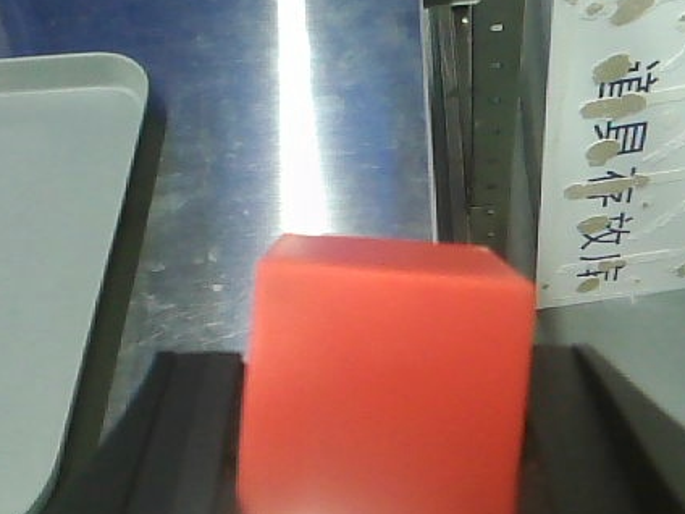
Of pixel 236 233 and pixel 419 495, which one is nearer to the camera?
pixel 419 495

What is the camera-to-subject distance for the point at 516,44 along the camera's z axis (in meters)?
0.744

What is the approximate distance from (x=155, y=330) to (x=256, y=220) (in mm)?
63

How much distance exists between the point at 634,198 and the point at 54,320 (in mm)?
817

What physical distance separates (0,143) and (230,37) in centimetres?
12.6

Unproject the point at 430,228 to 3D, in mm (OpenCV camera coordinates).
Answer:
(37, -12, 342)

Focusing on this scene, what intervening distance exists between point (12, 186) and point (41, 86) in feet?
0.207

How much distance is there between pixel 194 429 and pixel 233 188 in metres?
0.277

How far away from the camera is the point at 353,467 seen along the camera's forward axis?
9.7 centimetres

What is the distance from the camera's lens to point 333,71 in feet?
1.316

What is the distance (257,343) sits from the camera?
0.096 metres

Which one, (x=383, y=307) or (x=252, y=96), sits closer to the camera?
(x=383, y=307)

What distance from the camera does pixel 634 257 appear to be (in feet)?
3.559

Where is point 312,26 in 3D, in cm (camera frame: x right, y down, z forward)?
(-1.6, -12.3, 42.3)

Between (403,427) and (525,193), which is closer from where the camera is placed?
(403,427)

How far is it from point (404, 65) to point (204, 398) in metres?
0.319

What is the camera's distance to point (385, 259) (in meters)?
0.102

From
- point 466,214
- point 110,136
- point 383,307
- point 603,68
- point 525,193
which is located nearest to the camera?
point 383,307

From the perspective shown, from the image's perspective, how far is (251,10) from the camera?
43.7cm

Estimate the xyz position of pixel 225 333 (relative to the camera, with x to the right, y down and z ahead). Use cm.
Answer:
(-4.7, 3.0, 32.6)

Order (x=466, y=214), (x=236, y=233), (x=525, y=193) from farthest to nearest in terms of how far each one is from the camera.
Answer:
(x=525, y=193)
(x=466, y=214)
(x=236, y=233)

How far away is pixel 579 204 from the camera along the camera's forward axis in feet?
3.260

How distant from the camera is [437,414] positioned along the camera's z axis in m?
0.096
